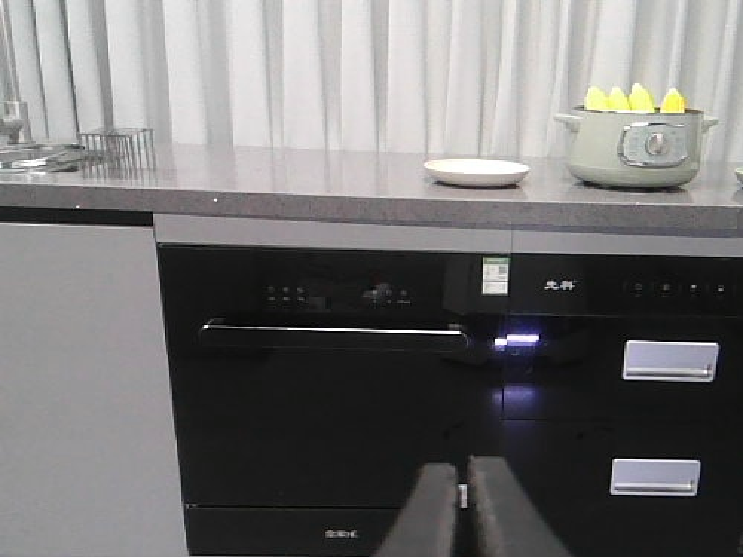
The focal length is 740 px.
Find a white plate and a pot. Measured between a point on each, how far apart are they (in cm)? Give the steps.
White plate: at (461, 171), depth ≈ 127.7 cm
Pot: at (629, 149), depth ≈ 126.0 cm
Difference in the image plane ≈ 28.8 cm
Depth difference = 127.7 − 126.0 = 1.7 cm
Distance = √(difference in the image plane² + depth difference²) = √(28.8² + 1.7²) = 28.9 cm
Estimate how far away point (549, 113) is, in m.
1.752
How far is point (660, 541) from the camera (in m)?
1.429
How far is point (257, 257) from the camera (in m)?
1.222
